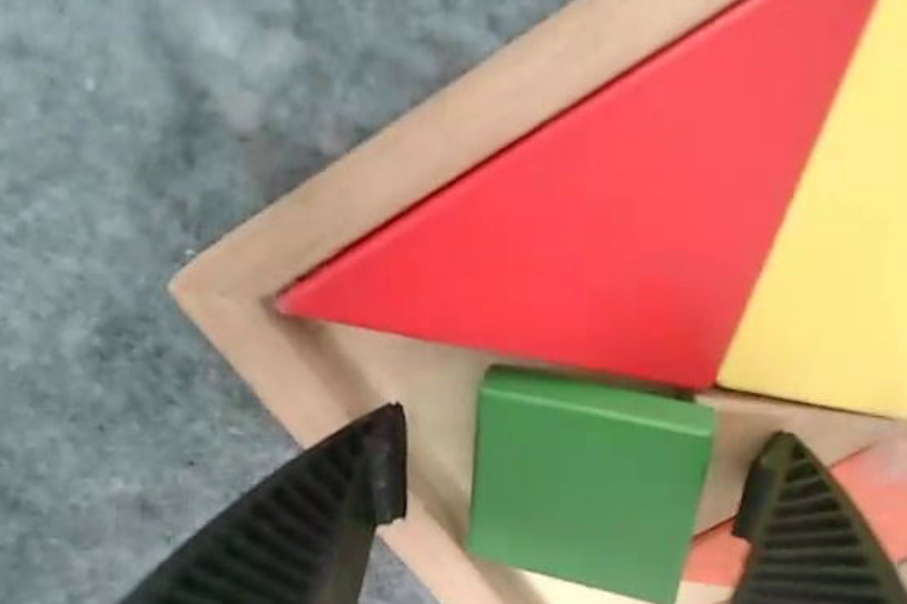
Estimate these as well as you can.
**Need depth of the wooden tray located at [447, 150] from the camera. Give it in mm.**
About 100 mm

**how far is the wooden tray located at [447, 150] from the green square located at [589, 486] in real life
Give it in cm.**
About 5.7 cm

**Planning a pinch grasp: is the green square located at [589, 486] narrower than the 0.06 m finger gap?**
Yes

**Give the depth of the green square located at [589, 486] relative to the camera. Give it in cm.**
About 11.6 cm

